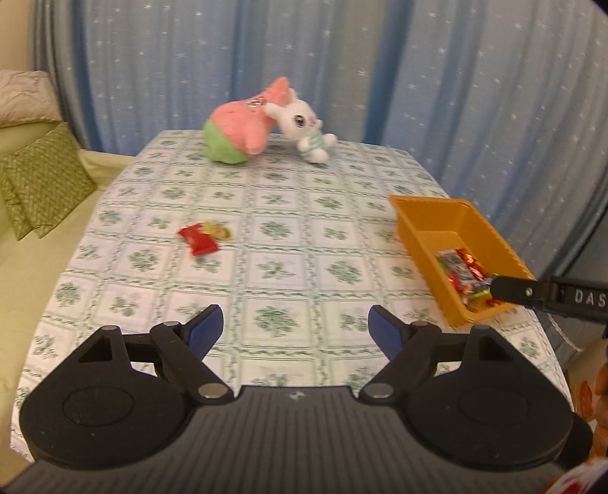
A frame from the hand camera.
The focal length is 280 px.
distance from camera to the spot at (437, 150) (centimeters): 88.6
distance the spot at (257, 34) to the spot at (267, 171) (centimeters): 53.8
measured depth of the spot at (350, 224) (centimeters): 49.5
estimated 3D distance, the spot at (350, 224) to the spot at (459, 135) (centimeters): 65.3
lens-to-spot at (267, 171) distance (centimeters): 60.4
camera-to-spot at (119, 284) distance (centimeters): 33.2
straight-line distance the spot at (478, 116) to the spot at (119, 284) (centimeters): 106.0
